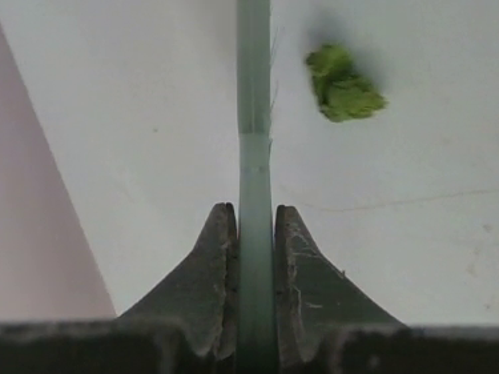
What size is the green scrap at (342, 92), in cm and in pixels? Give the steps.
True size ≈ 4.1 cm
Endpoints: (312, 54), (362, 117)
Apparent size = √((362 - 312)² + (117 - 54)²) = 80 px
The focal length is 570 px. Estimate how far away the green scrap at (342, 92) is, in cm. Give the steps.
Distance from the camera = focal length · true size / apparent size = 570 · 4.1 / 80 = 29.2 cm
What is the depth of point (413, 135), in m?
0.280
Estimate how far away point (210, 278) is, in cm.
9.0
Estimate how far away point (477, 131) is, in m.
0.260
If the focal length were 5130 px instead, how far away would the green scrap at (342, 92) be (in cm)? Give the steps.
Distance from the camera = focal length · true size / apparent size = 5130 · 4.1 / 80 = 262.9 cm
